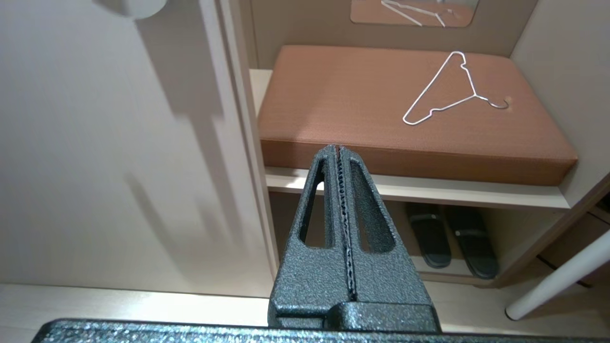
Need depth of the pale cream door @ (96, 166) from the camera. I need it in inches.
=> 21
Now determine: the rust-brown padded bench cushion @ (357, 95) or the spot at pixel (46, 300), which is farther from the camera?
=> spot at pixel (46, 300)
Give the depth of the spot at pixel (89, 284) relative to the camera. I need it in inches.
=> 37
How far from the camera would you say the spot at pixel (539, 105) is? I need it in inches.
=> 29
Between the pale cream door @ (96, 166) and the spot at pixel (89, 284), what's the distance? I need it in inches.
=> 24
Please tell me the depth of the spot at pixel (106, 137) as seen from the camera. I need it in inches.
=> 19
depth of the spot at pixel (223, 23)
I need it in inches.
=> 14
